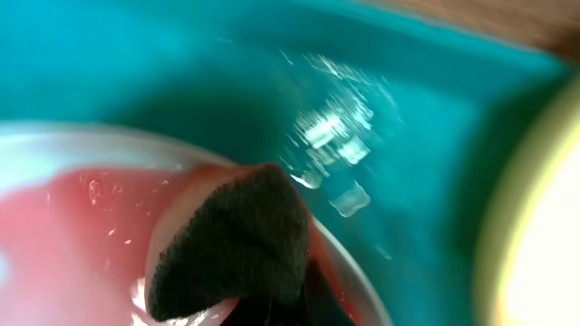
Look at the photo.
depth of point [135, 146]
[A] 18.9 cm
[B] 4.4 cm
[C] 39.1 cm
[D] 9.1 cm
D

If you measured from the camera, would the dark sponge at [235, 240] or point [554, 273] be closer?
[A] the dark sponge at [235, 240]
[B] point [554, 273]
A

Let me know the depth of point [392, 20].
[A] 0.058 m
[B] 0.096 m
B

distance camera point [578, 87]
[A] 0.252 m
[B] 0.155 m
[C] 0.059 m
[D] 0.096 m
D

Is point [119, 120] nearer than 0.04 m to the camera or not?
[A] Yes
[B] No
B

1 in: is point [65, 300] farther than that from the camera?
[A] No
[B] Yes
B

